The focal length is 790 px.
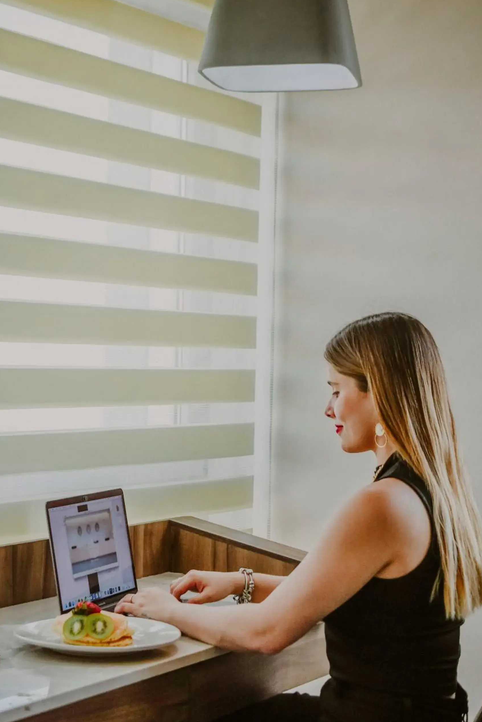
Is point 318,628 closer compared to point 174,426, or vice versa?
point 318,628

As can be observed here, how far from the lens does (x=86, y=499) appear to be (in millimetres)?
1640

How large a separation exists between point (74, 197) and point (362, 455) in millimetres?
981

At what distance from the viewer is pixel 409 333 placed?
1.39m

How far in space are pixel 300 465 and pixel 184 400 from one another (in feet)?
1.33

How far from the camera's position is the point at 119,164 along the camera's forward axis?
2033mm

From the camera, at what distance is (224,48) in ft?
4.80

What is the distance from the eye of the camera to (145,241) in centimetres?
211

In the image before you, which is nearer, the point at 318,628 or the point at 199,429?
the point at 318,628

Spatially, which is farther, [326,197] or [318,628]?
[326,197]

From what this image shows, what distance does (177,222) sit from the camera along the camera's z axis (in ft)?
6.83

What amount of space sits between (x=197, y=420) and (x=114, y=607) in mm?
716

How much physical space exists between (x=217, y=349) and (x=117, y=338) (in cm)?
39

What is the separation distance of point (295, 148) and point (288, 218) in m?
0.20

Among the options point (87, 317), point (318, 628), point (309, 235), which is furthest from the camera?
point (309, 235)

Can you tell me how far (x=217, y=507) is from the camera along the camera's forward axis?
2.20 metres

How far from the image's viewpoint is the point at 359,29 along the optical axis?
6.89ft

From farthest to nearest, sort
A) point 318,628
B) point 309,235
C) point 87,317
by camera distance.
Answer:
1. point 309,235
2. point 87,317
3. point 318,628

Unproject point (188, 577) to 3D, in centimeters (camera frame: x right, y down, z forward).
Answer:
(-11, 44, 162)

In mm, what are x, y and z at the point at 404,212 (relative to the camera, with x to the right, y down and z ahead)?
(411, -375, 1988)

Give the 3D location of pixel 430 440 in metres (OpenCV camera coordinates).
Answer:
(0.32, 0.14, 1.35)

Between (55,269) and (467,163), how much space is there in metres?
1.00

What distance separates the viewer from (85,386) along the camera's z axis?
1897mm
